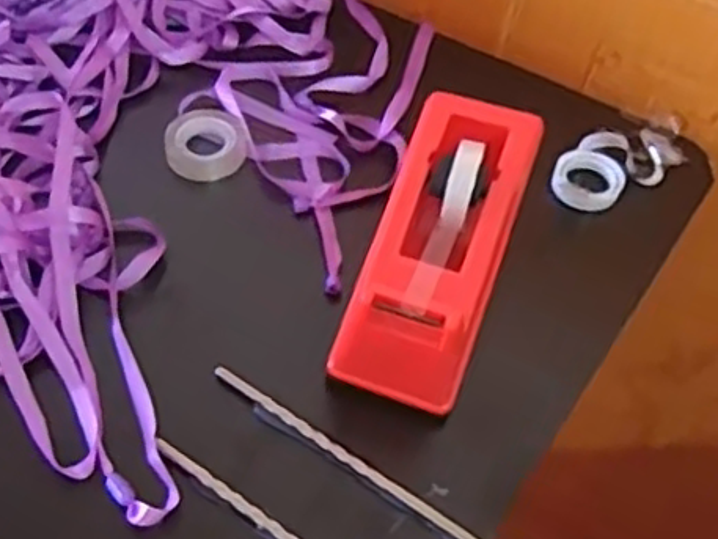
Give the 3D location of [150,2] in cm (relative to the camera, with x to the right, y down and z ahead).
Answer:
(-14.1, -17.9, 59.4)

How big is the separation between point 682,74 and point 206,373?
14.00 inches

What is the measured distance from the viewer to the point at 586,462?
0.901 metres

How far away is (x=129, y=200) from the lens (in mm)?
587

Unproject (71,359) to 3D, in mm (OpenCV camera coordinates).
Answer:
(-145, 45, 437)

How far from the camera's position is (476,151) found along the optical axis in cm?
44.4

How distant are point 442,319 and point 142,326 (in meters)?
0.156

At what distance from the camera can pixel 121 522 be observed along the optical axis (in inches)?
15.34

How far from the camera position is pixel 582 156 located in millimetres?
551

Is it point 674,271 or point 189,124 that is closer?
point 189,124

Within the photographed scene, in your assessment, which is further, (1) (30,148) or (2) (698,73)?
(2) (698,73)

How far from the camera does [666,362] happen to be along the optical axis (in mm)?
762

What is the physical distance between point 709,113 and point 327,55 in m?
0.235

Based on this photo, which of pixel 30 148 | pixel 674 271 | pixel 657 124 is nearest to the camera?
pixel 30 148

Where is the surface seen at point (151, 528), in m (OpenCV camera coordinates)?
(-0.093, 0.116, 0.392)

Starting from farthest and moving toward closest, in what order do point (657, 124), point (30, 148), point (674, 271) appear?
point (674, 271)
point (657, 124)
point (30, 148)

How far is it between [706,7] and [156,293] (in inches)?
14.06

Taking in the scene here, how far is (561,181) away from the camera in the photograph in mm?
543

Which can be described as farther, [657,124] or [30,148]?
[657,124]

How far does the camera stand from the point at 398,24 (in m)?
0.625

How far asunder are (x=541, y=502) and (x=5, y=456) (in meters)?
0.628

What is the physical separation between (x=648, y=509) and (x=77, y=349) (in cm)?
64.6

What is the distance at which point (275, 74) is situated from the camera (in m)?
0.578
